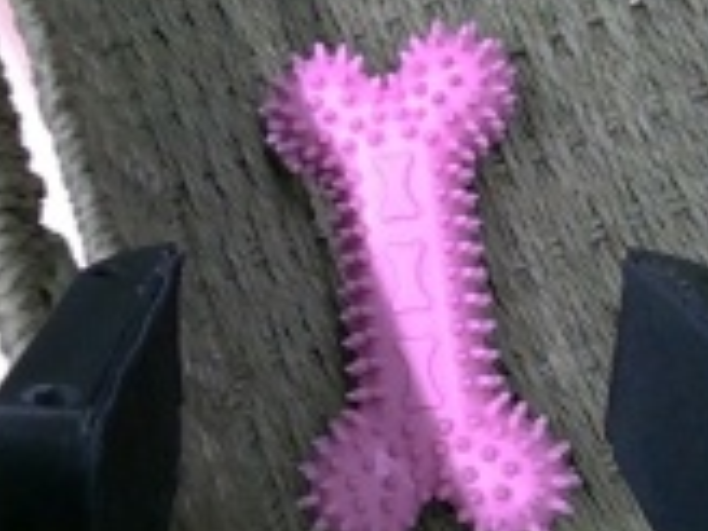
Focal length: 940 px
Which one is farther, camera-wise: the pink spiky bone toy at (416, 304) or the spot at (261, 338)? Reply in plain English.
Of the pair the pink spiky bone toy at (416, 304) and the spot at (261, 338), the one farther out is the spot at (261, 338).

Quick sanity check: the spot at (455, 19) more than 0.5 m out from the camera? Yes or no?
no

